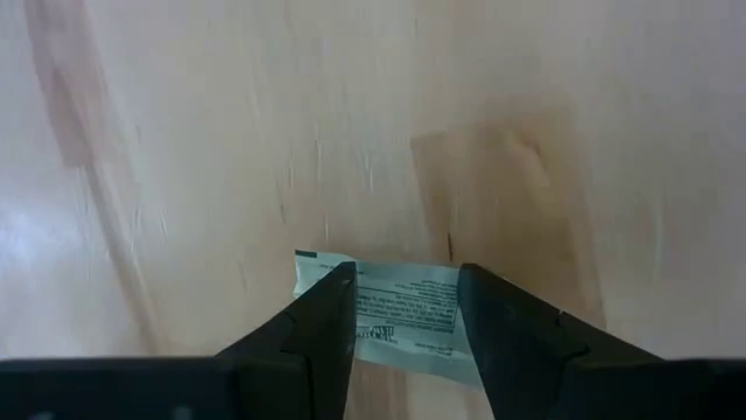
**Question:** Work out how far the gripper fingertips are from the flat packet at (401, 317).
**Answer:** 1.1 centimetres

